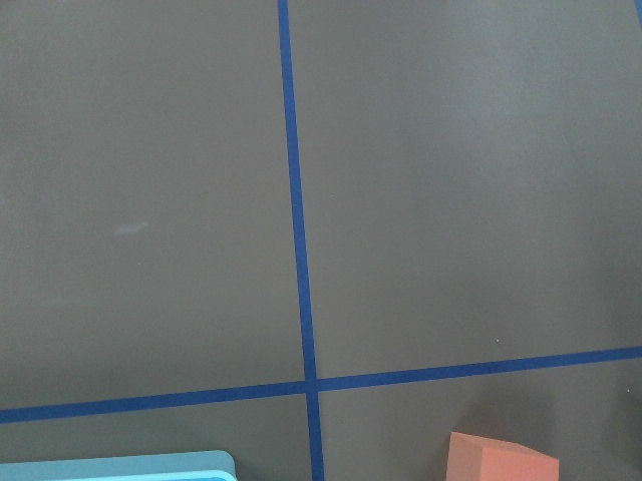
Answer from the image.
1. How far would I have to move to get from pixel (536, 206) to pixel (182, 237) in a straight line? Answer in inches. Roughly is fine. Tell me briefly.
About 12 inches.
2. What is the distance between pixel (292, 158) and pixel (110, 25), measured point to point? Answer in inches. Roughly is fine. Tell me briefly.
My estimate is 7 inches.
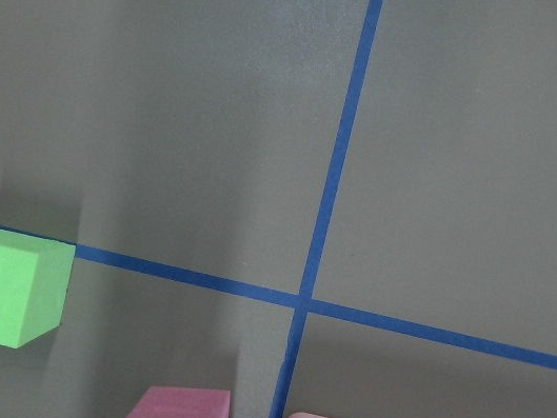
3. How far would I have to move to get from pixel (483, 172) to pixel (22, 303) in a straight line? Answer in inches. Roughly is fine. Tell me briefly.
About 13 inches.
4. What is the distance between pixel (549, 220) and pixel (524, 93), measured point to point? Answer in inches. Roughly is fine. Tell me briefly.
My estimate is 4 inches.
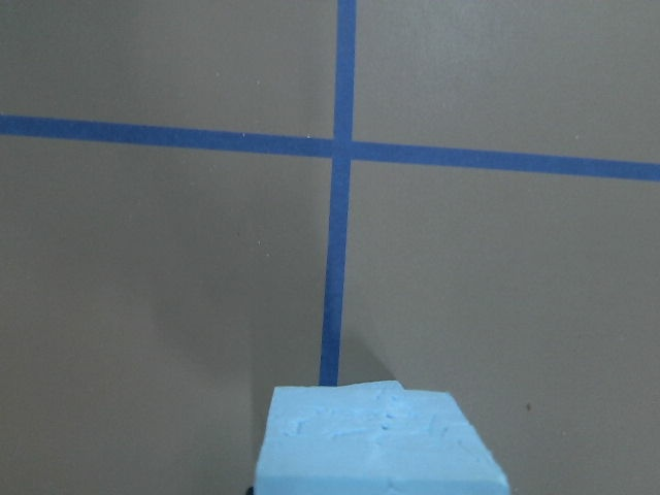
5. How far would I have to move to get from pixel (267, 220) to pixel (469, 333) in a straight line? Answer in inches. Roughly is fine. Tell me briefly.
About 5 inches.
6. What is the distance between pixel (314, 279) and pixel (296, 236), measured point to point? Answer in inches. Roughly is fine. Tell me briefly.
My estimate is 1 inch.
